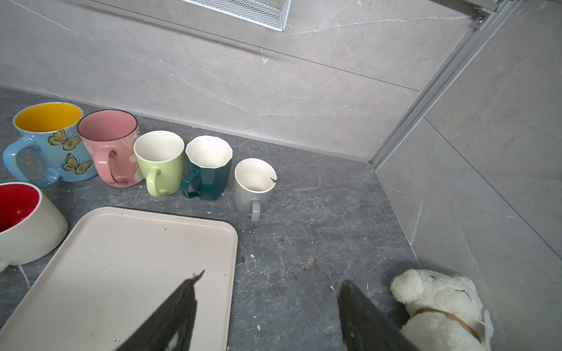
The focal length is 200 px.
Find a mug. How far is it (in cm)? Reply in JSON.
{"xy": [207, 150], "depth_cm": 38.6}
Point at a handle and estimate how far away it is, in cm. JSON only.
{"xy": [194, 174], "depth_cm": 34.7}
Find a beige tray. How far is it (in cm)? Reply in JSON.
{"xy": [127, 254], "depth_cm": 32.8}
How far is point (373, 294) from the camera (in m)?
0.390
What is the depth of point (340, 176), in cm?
60.2
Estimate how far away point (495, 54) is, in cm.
41.8
